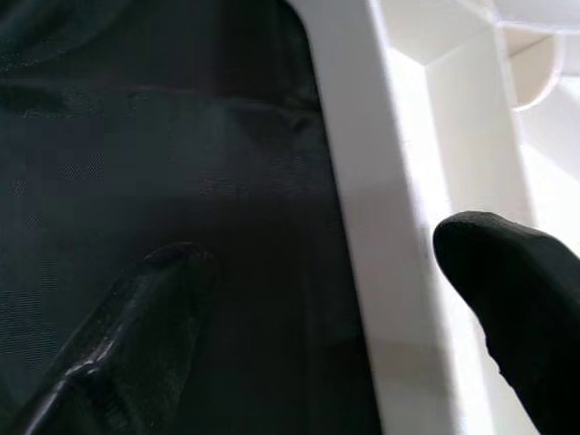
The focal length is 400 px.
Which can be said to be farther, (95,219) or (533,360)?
(95,219)

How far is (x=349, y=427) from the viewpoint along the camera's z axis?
12.7cm

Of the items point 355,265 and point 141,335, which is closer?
point 141,335

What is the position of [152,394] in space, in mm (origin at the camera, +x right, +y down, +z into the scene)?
(-24, 31, 71)

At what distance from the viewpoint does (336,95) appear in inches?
5.13

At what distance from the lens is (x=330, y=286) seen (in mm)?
134

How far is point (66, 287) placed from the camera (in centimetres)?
9.7

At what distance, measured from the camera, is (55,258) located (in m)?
0.10

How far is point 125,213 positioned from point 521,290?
0.309 feet

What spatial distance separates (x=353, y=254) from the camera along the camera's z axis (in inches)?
5.12

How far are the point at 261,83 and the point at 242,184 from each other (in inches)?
1.62

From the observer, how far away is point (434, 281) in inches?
4.21

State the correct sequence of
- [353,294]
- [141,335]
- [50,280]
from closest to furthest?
1. [141,335]
2. [50,280]
3. [353,294]

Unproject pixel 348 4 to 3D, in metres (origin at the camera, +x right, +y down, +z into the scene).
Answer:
(0.018, -0.067, 0.123)

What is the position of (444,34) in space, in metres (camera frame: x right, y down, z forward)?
(0.062, -0.074, 0.158)

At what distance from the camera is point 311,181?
5.45 inches

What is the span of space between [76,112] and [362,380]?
122mm

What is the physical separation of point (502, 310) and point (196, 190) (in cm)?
8.5

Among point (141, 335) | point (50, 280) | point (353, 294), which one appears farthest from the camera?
point (353, 294)

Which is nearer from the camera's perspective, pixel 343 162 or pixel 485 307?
pixel 485 307

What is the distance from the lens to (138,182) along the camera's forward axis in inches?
4.45

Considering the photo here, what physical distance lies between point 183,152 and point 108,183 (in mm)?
24

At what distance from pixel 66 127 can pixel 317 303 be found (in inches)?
3.58
